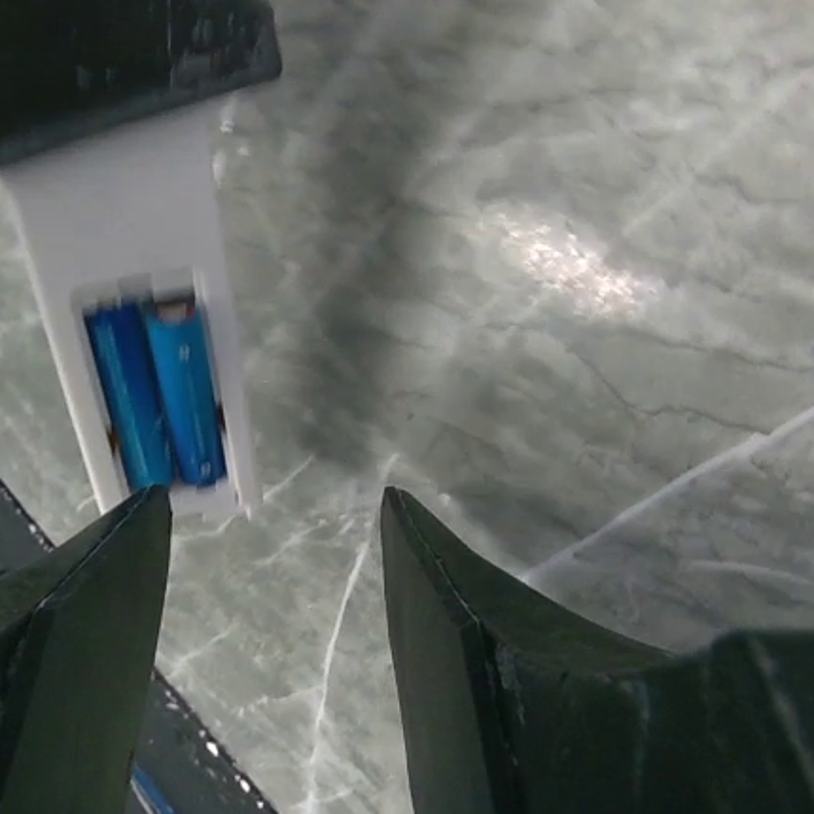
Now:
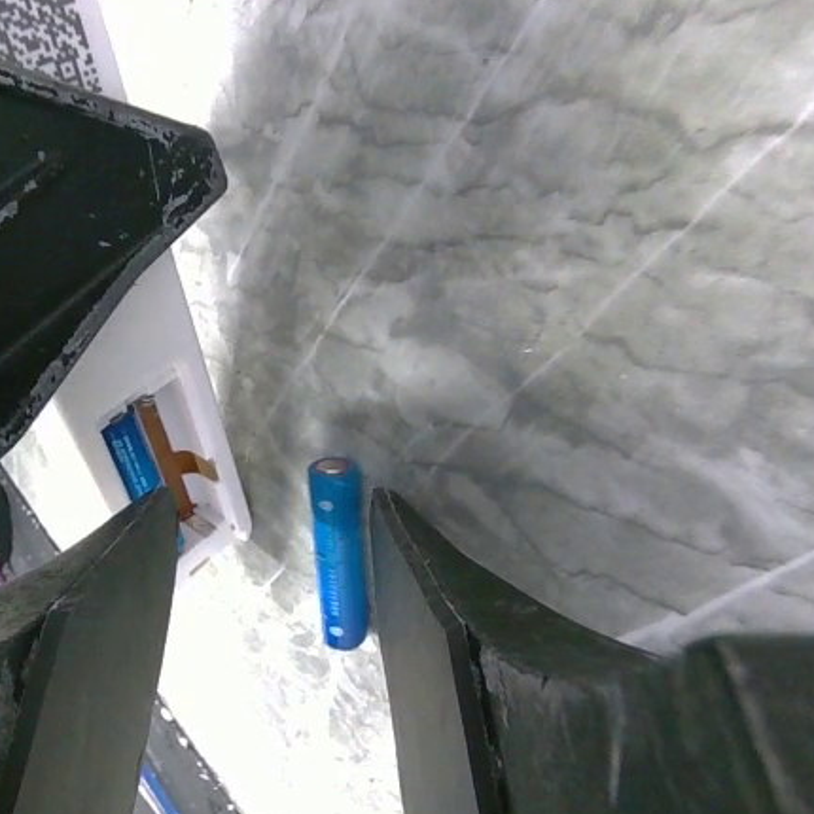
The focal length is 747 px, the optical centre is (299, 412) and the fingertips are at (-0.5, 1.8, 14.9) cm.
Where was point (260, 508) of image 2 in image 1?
[290, 399]
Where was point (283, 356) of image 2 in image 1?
[343, 234]
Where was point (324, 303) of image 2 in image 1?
[402, 174]
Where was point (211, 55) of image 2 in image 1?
out of view
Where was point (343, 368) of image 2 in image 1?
[416, 238]
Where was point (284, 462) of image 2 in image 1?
[328, 347]
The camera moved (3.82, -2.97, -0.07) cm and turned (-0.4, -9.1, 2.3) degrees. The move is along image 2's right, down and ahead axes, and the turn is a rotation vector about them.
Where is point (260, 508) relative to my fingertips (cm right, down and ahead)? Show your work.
Same point in image 1: (290, 399)
Lens distortion: small
Without the rotation = (290, 399) rotated by (0.4, 9.1, -2.3) degrees = (409, 392)
Disparity in x = 409 - 260 = 149 px
Pixels from centre = 409 - 299 = 110 px
Depth = (focal length * move right - pixels from centre * move ahead) / disparity = (747 * 3.82 - 110 * (-0.07)) / 149 = (2853.54 - (-7.7)) / 149 = 2861.24 / 149 = 19.2 cm
Right of the camera = (x - centre x) * depth / focal length = (260 - 299) * 19.2 / 747 = -1.0 cm
Down from the camera = (y - centre y) * depth / focal length = (508 - 412) * 19.2 / 747 = 2.5 cm
Offset = (right, down, depth) - fingertips = (-1.0, 2.5, 19.2) - (-0.5, 1.8, 14.9) = (-0.5, 0.7, 4.3) cm
Would closing now pinch that exact spot? no
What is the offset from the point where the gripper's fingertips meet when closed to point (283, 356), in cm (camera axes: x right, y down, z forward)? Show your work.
Same point in image 1: (343, 234)
Lens distortion: small
Without the rotation = (343, 234) rotated by (0.4, 9.1, -2.3) degrees = (457, 220)
Disparity in x = 457 - 283 = 174 px
Pixels from centre = 457 - 299 = 158 px
Depth = (focal length * move right - pixels from centre * move ahead) / disparity = (747 * 3.82 - 158 * (-0.07)) / 174 = (2853.54 - (-11.06)) / 174 = 2864.6 / 174 = 16.5 cm
Right of the camera = (x - centre x) * depth / focal length = (283 - 299) * 16.5 / 747 = -0.4 cm
Down from the camera = (y - centre y) * depth / focal length = (356 - 412) * 16.5 / 747 = -1.2 cm
Offset = (right, down, depth) - fingertips = (-0.4, -1.2, 16.5) - (-0.5, 1.8, 14.9) = (0.1, -3.0, 1.6) cm
Would closing now pinch that exact spot? no
